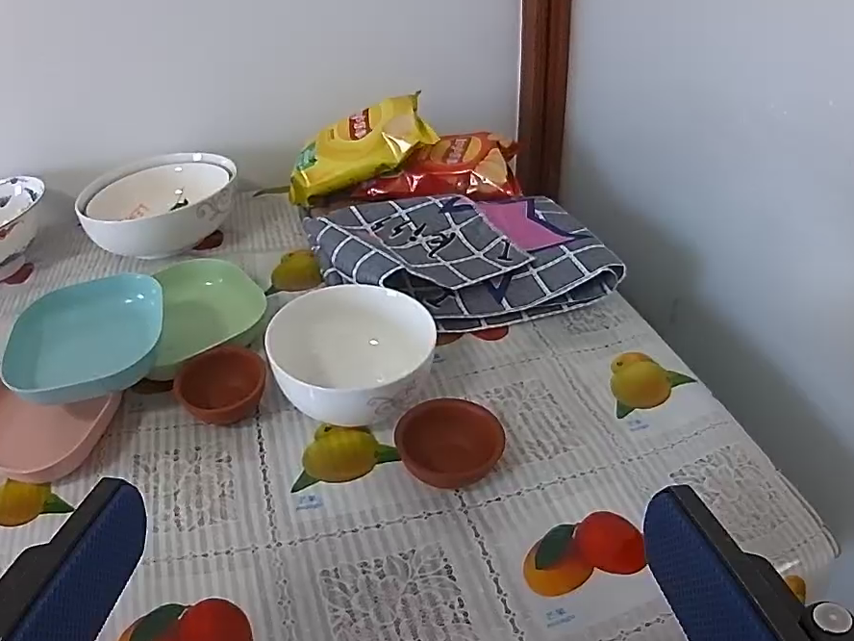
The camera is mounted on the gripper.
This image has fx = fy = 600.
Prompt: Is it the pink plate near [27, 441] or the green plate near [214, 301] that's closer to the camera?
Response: The pink plate

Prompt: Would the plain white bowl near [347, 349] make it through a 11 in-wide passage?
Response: Yes

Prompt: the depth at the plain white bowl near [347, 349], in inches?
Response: Approx. 18.1 in

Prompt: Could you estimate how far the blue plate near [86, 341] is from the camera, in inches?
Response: Approx. 18.0 in

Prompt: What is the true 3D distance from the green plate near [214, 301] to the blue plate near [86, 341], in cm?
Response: Approx. 13.6 cm

